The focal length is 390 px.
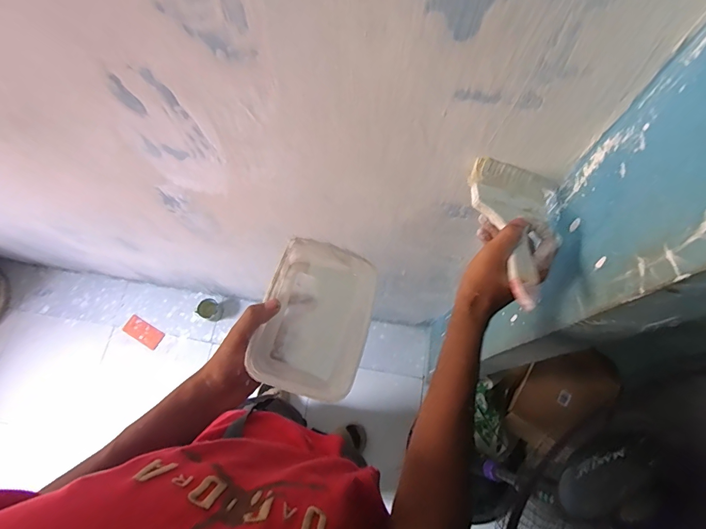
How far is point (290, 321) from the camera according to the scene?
476 millimetres

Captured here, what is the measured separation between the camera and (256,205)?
2.491 feet

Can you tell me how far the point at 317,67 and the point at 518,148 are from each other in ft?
0.800

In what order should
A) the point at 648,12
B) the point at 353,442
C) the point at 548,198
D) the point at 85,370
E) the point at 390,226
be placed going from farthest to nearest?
1. the point at 85,370
2. the point at 353,442
3. the point at 390,226
4. the point at 548,198
5. the point at 648,12

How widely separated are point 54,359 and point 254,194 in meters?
1.369

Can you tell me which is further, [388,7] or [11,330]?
[11,330]

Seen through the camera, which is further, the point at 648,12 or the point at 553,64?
the point at 553,64

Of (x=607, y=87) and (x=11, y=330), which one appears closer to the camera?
(x=607, y=87)

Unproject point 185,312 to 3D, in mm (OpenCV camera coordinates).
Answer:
(-649, 185, 1530)

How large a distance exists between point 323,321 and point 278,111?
255mm

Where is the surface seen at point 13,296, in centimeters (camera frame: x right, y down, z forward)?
(-137.0, 12.8, 159.4)

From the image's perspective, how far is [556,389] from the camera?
120.3 cm

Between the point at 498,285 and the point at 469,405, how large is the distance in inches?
5.31

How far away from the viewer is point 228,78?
1.388ft

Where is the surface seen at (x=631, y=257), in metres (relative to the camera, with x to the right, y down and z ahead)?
(0.236, -0.006, 0.335)

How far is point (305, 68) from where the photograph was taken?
395 millimetres

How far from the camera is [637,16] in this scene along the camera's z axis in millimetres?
290

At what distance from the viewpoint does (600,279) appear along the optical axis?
0.379m

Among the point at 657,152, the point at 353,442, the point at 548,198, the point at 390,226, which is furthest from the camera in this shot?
the point at 353,442

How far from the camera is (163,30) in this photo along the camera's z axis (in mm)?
383

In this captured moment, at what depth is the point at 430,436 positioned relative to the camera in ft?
1.387

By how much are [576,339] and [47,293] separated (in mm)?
1878

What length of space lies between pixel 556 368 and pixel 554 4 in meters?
1.147
